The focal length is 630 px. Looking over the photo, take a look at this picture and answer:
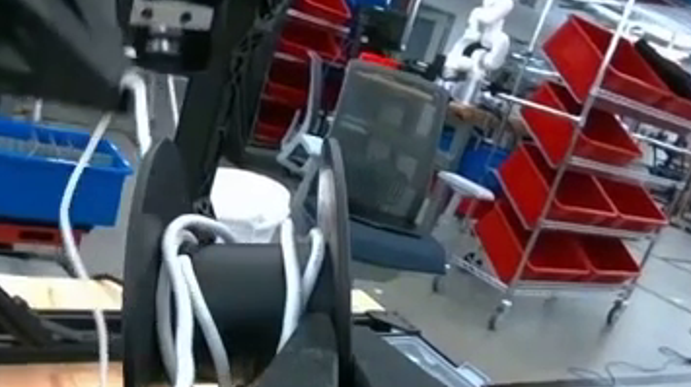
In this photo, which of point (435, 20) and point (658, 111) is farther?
point (435, 20)

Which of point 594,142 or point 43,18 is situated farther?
point 594,142

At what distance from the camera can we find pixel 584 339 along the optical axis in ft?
11.59

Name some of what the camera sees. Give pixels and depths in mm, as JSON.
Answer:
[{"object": "small round reel", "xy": [238, 304], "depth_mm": 122}]

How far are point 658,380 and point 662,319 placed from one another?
1.19 metres

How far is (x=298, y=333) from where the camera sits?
9.5cm

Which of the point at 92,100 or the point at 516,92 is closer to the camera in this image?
the point at 92,100

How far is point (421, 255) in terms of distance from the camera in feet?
7.65

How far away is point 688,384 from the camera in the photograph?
3.38m

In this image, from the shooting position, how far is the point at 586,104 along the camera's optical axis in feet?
10.22

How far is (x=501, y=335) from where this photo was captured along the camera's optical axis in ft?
10.55

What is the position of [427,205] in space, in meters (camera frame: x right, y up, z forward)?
(0.352, -0.057, 2.852)

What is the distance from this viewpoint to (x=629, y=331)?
393.2cm

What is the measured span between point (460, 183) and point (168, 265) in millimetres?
2450

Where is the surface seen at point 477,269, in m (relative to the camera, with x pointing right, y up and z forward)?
(0.715, -0.424, 3.540)

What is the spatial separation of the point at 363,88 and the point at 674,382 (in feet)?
7.27

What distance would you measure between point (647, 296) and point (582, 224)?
5.848 ft

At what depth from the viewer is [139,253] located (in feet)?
0.38
